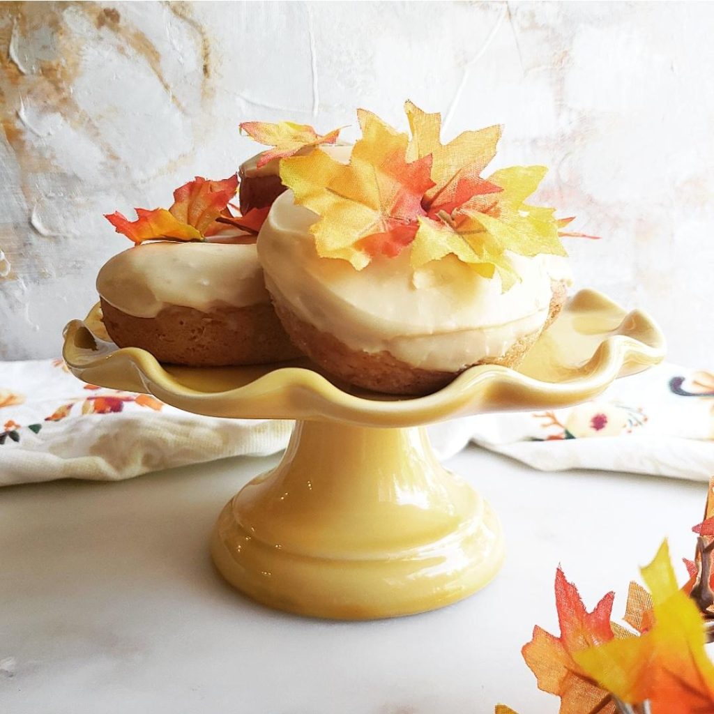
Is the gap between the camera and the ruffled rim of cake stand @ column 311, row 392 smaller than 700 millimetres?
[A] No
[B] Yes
[B] Yes
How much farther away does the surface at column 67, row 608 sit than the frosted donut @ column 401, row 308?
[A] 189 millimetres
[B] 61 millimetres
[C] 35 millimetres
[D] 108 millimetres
[B] 61 millimetres
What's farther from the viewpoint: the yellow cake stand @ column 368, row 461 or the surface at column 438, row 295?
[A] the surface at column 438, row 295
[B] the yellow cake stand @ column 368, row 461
[B] the yellow cake stand @ column 368, row 461
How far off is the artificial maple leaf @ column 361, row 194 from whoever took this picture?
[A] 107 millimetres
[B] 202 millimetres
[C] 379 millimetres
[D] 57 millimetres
[C] 379 millimetres
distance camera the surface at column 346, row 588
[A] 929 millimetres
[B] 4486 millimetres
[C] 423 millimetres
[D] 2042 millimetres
[C] 423 millimetres
